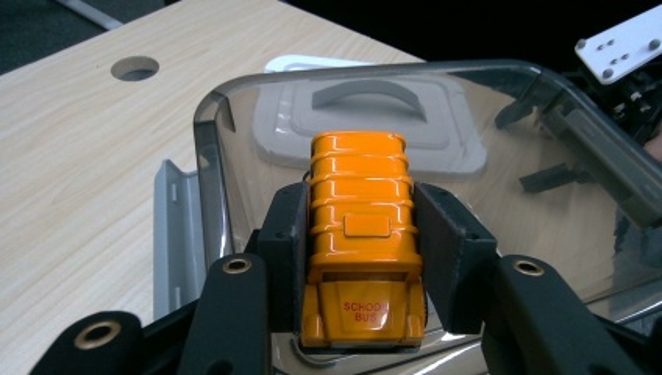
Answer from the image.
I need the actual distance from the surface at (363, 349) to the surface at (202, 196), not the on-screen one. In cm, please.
8.6
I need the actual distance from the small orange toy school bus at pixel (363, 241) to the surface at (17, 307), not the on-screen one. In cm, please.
25.5
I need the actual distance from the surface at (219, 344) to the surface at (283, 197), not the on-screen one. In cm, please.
4.8
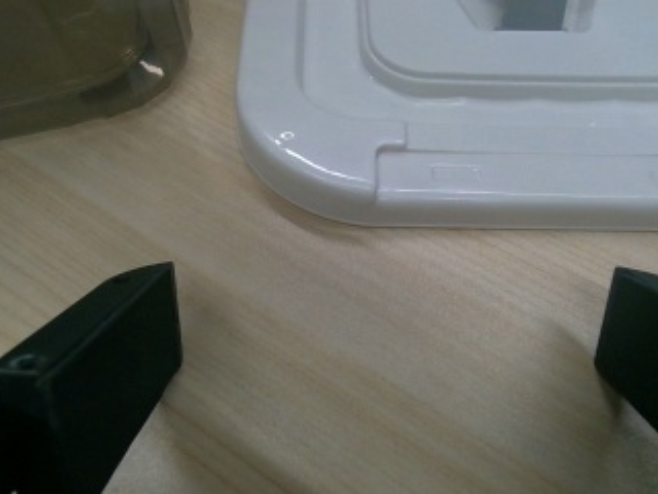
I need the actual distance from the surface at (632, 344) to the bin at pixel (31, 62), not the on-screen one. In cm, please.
17.7
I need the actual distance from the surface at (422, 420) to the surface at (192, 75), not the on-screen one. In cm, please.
11.8
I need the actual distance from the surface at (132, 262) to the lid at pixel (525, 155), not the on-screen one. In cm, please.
10.0
